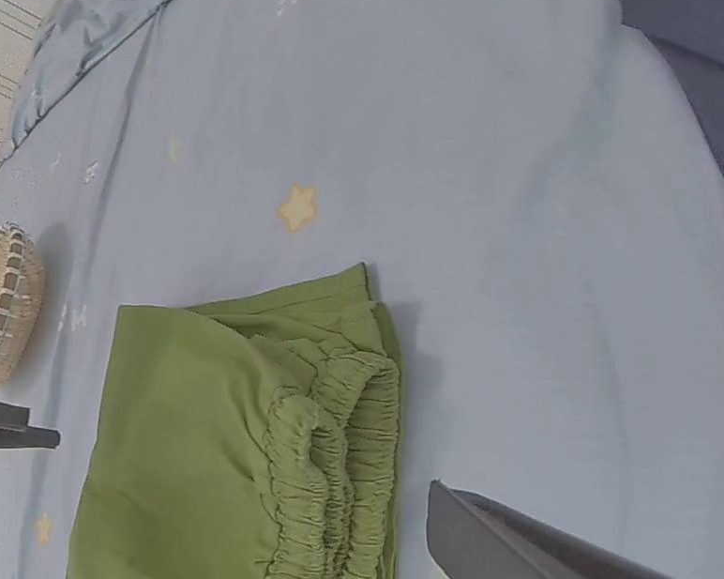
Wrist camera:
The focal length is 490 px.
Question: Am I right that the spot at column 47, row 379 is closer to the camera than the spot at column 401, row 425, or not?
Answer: no

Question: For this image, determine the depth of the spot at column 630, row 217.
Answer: 0.221 m

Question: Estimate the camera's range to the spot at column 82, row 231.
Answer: 0.561 m

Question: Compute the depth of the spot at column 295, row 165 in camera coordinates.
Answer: 0.359 m

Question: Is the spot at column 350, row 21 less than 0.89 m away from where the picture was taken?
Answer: yes

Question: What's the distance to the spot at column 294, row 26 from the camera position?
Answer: 0.414 m

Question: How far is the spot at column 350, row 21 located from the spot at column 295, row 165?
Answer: 0.132 m

